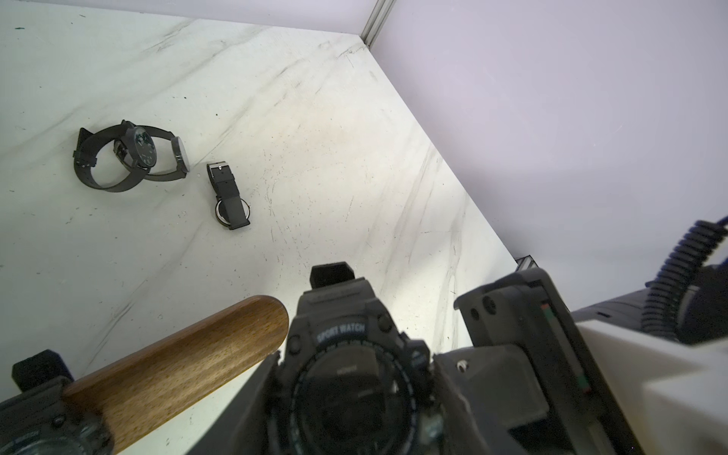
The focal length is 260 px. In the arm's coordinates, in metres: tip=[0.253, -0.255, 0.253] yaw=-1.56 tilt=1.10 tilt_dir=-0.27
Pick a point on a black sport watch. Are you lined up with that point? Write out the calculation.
Black sport watch: at (352, 375)
Where the gripper would land, going straight down: (358, 369)
Offset right in the picture ≈ -0.010 m
Offset up in the picture ≈ -0.002 m
Picture right, in the arm's axes = (cos(yaw), sin(yaw)) = (cos(-1.56), sin(-1.56)) = (0.011, -1.000)
Picture up, in the arm's axes = (-sin(yaw), cos(yaw)) = (1.000, 0.011)
Move = offset right · picture right + offset up · picture up = -0.010 · (0.011, -1.000) + (-0.002) · (1.000, 0.011) = (-0.002, 0.010) m
New position = tip + move = (0.253, -0.255) + (-0.002, 0.010) = (0.251, -0.245) m
Distance to move = √((-0.002)² + 0.010²) = 0.010 m
Lined up (within 0.02 m)? 0.010 < 0.02, so yes
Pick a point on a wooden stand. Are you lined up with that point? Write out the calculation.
Wooden stand: at (160, 380)
Where the gripper would land, going straight down: (358, 369)
Offset right in the picture ≈ -0.075 m
Offset up in the picture ≈ 0.002 m
Picture right, in the arm's axes = (cos(yaw), sin(yaw)) = (cos(-1.56), sin(-1.56)) = (0.011, -1.000)
Picture up, in the arm's axes = (-sin(yaw), cos(yaw)) = (1.000, 0.011)
Move = offset right · picture right + offset up · picture up = -0.075 · (0.011, -1.000) + 0.002 · (1.000, 0.011) = (0.001, 0.075) m
New position = tip + move = (0.253, -0.255) + (0.001, 0.075) = (0.254, -0.180) m
Distance to move = √(0.001² + 0.075²) = 0.075 m
Lined up (within 0.02 m)? 0.075 ≥ 0.02, so no
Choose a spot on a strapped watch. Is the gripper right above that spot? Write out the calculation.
Strapped watch: at (132, 135)
Where the gripper would land, going straight down: (358, 369)
Offset right in the picture ≈ -0.169 m
Offset up in the picture ≈ 0.205 m
Picture right, in the arm's axes = (cos(yaw), sin(yaw)) = (cos(-1.56), sin(-1.56)) = (0.011, -1.000)
Picture up, in the arm's axes = (-sin(yaw), cos(yaw)) = (1.000, 0.011)
Move = offset right · picture right + offset up · picture up = -0.169 · (0.011, -1.000) + 0.205 · (1.000, 0.011) = (0.203, 0.171) m
New position = tip + move = (0.253, -0.255) + (0.203, 0.171) = (0.456, -0.084) m
Distance to move = √(0.203² + 0.171²) = 0.265 m
Lined up (within 0.02 m)? 0.265 ≥ 0.02, so no
